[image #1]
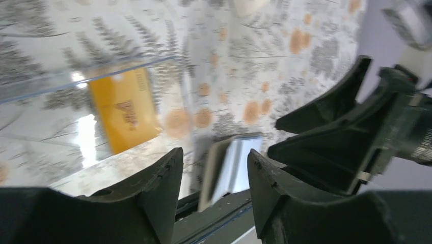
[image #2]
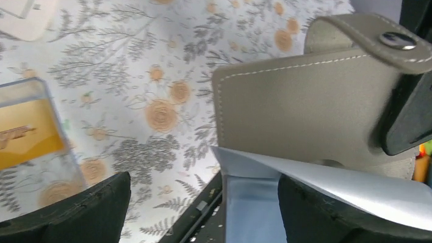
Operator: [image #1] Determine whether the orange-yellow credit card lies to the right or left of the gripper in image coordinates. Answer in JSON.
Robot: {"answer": "left"}
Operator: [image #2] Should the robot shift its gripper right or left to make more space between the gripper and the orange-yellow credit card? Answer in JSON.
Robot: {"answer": "right"}
